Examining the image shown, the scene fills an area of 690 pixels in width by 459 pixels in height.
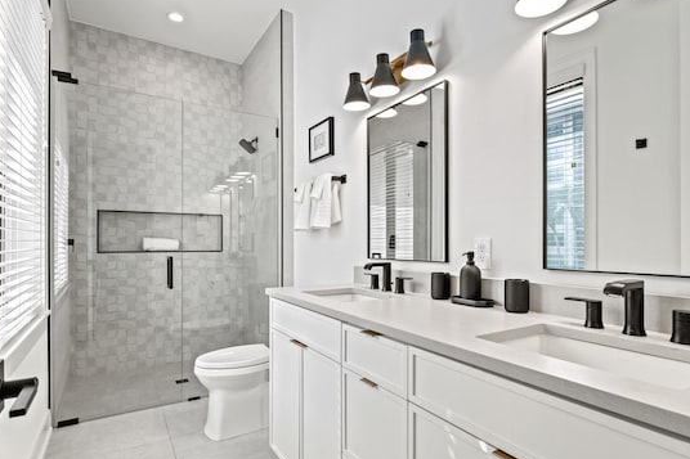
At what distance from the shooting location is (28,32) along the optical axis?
1.68 metres

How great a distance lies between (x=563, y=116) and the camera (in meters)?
1.27

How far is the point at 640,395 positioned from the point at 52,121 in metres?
2.89

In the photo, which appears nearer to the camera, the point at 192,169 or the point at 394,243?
the point at 394,243

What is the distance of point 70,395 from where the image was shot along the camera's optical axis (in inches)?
105

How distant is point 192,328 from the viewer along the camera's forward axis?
3.11m

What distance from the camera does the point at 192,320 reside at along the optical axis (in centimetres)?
311

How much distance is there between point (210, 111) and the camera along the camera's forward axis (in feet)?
10.6

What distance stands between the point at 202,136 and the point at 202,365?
1773mm

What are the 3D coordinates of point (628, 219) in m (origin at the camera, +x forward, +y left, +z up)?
(1.10, -0.81, 0.03)

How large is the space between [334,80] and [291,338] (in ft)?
5.68

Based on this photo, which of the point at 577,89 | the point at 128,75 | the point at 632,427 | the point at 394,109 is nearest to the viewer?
the point at 632,427

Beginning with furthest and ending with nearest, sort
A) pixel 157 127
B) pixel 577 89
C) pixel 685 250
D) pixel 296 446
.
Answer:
1. pixel 157 127
2. pixel 296 446
3. pixel 577 89
4. pixel 685 250

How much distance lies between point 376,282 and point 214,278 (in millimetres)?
1664

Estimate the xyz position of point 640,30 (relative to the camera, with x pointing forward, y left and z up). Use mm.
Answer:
(1087, -821, 552)

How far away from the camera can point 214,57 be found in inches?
159

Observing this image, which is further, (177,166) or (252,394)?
(177,166)

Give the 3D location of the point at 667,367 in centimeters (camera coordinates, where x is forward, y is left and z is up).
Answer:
(87, -75, -32)

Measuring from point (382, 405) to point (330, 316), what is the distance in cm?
40

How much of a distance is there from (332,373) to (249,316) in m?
1.99

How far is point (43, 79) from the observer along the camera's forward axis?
6.63 feet

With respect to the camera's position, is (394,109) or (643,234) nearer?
(643,234)

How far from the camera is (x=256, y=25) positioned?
350cm
